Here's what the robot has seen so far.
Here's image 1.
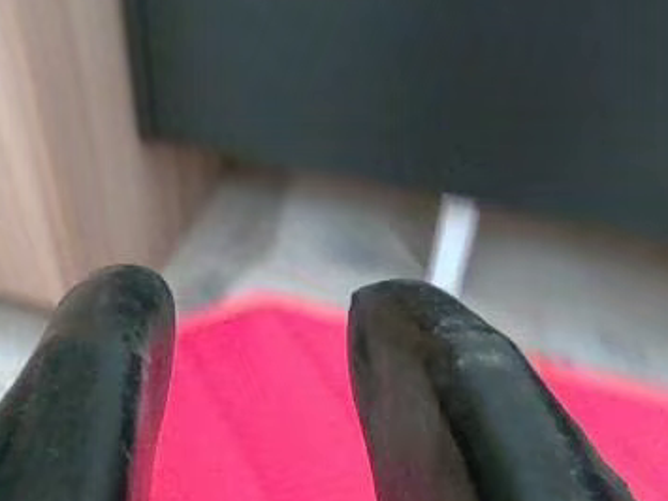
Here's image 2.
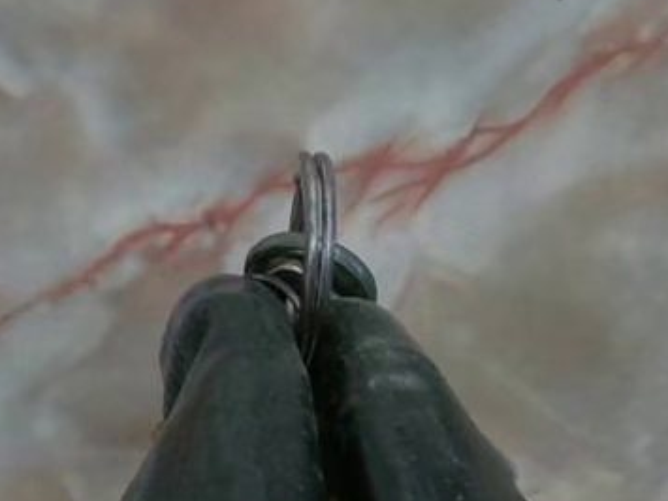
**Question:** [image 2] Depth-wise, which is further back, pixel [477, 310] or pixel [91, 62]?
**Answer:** Pixel [477, 310]

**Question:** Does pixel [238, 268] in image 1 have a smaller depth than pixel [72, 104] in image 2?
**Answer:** No

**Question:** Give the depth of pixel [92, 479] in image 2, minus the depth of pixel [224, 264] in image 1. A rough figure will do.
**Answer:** -84 cm

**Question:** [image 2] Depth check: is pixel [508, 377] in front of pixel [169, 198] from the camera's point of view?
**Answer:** No

